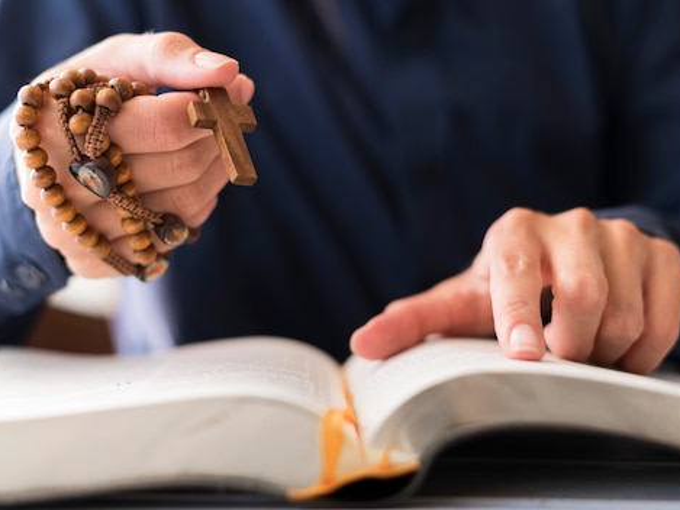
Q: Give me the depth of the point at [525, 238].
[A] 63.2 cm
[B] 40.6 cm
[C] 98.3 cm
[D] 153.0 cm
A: A
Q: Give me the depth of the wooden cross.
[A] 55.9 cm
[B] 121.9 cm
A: A
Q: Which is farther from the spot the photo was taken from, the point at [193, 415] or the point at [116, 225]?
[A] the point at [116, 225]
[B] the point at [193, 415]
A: A
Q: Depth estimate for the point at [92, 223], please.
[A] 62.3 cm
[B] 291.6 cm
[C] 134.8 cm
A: A
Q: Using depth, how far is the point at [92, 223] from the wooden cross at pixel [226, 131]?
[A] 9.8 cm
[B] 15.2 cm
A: A
